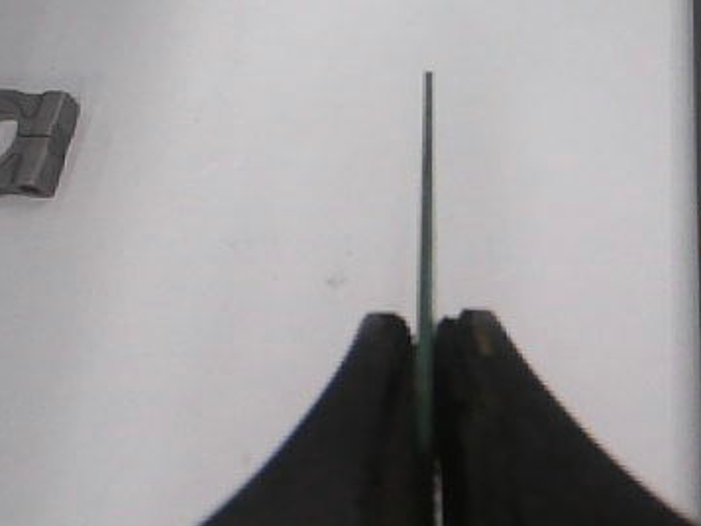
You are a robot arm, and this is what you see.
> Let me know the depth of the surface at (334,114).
Maybe 33.7 cm.
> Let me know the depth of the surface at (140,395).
Maybe 31.4 cm.
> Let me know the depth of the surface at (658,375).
Maybe 27.9 cm.
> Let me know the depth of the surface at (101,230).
Maybe 33.9 cm.
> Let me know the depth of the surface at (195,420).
Maybe 30.6 cm.
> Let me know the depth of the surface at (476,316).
Maybe 12.0 cm.
